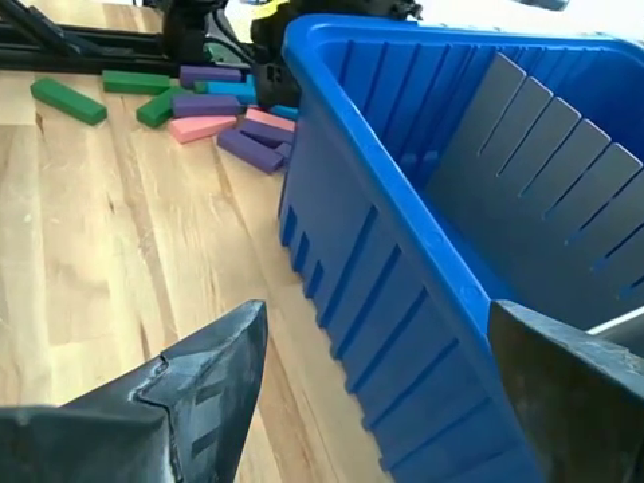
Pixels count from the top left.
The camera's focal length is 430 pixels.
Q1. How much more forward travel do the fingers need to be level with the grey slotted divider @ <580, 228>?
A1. 27.3 centimetres

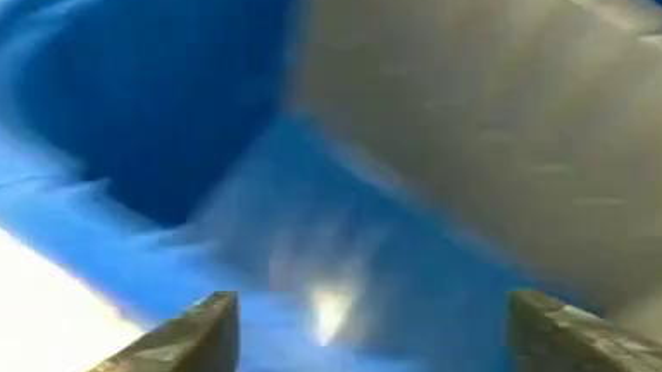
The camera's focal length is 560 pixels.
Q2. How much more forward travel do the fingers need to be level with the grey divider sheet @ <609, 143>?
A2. 17.9 centimetres

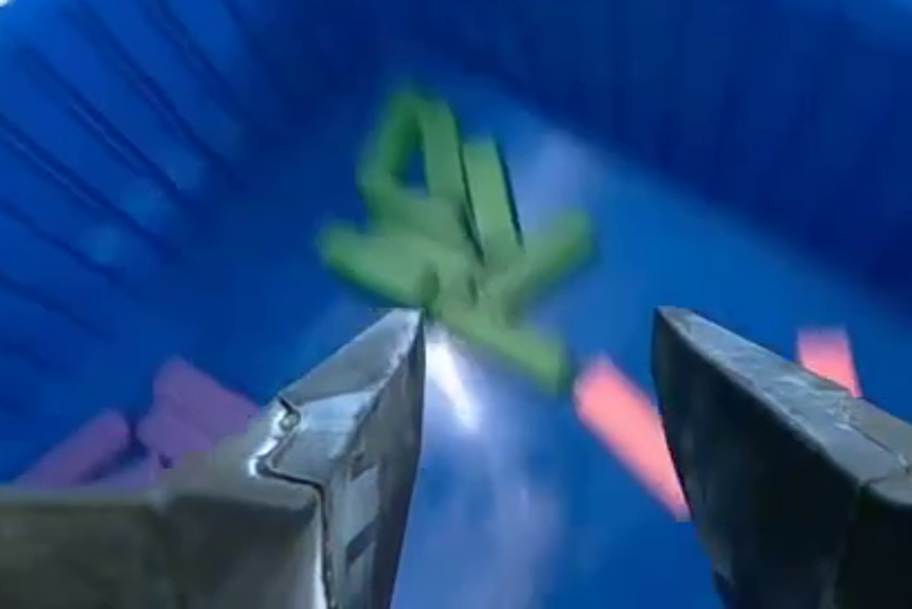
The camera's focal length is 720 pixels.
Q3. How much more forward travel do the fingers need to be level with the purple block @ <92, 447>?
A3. 24.8 centimetres

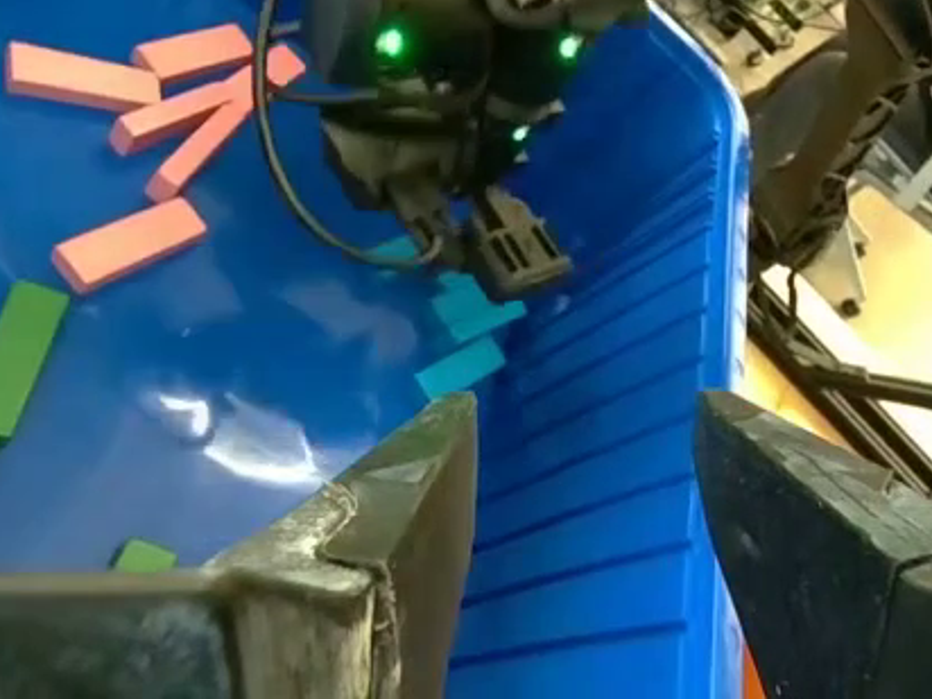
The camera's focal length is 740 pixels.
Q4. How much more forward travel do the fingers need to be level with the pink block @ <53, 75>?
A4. 21.8 centimetres

